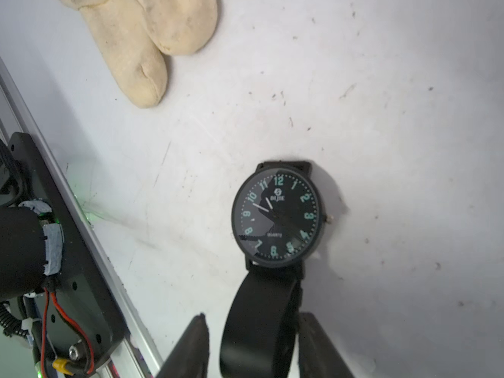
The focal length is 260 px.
Question: What's the image-vertical offset of the black watch at (277, 217) from the gripper's line in the wrist camera? Say it as you would aloud.
Answer: Up by three centimetres.

Question: What is the lateral distance, with direction, from the gripper tips to the black watch at (277, 217)? Say it as you would aloud.
Answer: Right by one centimetre.

Question: Tell me how much farther the gripper must advance to line up with the black watch at (277, 217). Say it as you would aloud.
Answer: Three centimetres.

